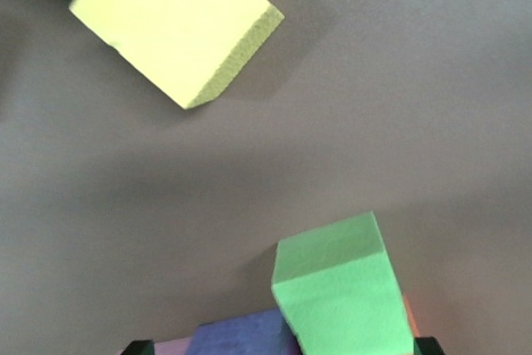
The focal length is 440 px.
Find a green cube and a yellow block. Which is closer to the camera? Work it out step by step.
Green cube: pixel (336, 289), depth ~ 21.2 cm
Yellow block: pixel (165, 0), depth ~ 18.0 cm
Compare the depths: 18.0 < 21.2
Closer to the camera: yellow block
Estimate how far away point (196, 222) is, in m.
0.272
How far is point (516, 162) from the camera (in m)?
0.256
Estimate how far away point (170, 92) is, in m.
0.190
